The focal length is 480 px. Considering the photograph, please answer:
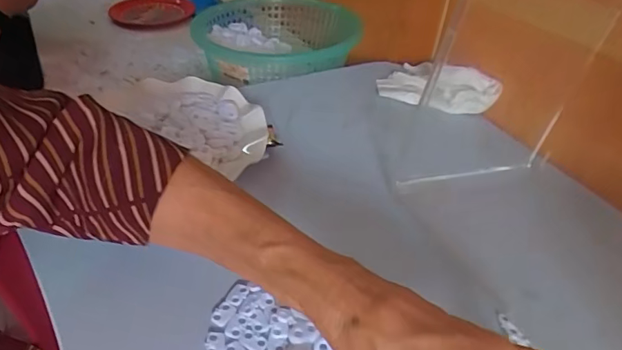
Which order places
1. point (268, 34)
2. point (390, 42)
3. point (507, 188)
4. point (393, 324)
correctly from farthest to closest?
1. point (268, 34)
2. point (390, 42)
3. point (507, 188)
4. point (393, 324)

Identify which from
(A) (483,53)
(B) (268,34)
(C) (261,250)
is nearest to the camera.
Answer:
(C) (261,250)

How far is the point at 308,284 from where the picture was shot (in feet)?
0.829

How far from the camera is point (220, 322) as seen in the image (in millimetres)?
319

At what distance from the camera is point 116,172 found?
0.934 feet

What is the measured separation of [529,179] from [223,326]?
12.36 inches

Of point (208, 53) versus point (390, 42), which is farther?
point (390, 42)

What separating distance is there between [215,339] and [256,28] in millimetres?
579

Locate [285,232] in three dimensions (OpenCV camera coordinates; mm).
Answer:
(-15, 34, 273)

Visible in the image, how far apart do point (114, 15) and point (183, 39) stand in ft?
0.902

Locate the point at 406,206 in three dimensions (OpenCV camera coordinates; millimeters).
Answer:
(83, 28, 432)

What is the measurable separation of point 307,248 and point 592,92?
11.80 inches

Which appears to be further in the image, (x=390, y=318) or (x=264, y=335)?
(x=264, y=335)

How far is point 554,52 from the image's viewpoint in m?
0.466

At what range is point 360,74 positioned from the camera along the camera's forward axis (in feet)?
2.050

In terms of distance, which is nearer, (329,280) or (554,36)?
(329,280)

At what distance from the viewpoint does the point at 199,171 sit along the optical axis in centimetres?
29.3

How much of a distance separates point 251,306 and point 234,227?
0.279 ft

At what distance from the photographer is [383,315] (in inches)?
9.39

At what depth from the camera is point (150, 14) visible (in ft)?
3.267

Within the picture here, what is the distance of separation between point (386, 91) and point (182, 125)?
0.263 meters

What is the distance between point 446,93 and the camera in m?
0.558

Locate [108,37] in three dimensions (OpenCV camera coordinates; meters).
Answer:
(-0.376, -0.255, 0.857)
